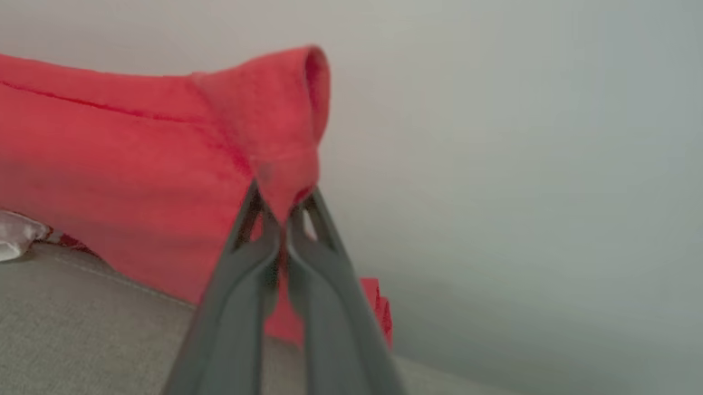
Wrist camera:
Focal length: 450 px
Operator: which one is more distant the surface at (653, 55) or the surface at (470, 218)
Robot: the surface at (470, 218)
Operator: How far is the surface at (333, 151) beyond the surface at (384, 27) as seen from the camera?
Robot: 65 mm
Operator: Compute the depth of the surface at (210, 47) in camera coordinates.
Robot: 263 mm
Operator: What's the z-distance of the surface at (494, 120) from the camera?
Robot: 275 mm
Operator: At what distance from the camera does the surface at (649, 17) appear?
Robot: 226 mm
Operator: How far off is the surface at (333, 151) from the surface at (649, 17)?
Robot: 183 mm
